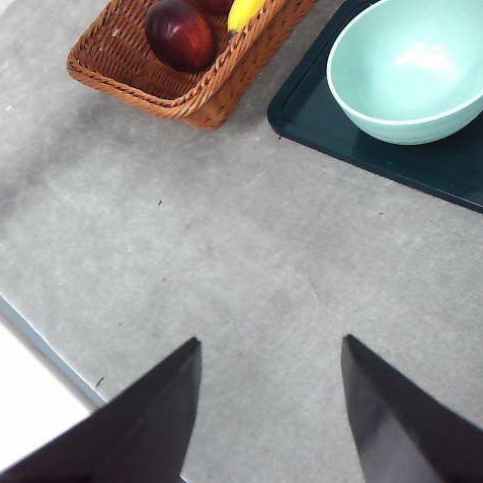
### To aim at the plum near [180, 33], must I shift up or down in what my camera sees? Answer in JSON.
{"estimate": "up"}

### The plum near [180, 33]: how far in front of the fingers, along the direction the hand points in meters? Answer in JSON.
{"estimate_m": 0.351}

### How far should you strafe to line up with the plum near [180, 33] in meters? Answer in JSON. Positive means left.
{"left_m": 0.080}

